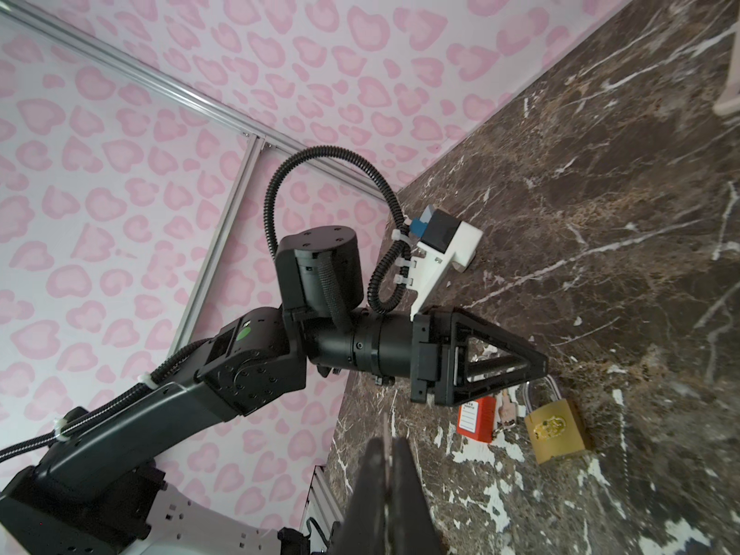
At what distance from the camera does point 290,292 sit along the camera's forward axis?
0.258m

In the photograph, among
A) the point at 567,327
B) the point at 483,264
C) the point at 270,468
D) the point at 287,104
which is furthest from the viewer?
the point at 270,468

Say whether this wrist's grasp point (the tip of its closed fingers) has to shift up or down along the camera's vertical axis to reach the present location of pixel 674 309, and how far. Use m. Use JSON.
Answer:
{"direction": "up", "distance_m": 0.029}

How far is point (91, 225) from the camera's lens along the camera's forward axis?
0.708m

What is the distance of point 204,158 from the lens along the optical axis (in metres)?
0.799

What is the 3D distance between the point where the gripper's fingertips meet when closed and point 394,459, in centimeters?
1.6

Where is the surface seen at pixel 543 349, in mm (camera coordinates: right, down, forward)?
(177, 69, 307)

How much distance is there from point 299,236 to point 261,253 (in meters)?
0.601

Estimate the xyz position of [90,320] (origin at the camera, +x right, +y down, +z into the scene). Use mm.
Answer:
(-589, 85, 689)

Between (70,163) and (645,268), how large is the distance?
39.80 inches

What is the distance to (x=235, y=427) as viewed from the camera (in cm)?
76.4

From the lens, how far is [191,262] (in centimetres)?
76.5

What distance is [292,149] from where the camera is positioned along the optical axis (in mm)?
847

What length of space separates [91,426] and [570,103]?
0.607 metres

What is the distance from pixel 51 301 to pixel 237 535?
607mm

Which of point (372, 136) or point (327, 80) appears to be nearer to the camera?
point (327, 80)

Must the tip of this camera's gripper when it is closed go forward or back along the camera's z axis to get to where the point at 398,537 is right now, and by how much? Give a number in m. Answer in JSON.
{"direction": "back", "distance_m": 0.035}

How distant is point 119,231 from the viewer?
0.724m

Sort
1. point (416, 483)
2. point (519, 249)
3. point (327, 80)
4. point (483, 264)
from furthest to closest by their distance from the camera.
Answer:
point (327, 80) > point (483, 264) > point (519, 249) > point (416, 483)

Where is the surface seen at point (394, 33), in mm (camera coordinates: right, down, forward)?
(41, -370, 503)

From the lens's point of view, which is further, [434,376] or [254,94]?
[254,94]

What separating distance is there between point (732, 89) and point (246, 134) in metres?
0.878

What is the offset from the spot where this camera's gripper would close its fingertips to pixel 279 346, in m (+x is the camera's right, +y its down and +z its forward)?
(-0.081, 0.005, 0.178)

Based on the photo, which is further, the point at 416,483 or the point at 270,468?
the point at 270,468

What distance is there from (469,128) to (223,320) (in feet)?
2.259

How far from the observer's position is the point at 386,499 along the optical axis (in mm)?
68

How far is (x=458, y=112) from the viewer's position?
598 millimetres
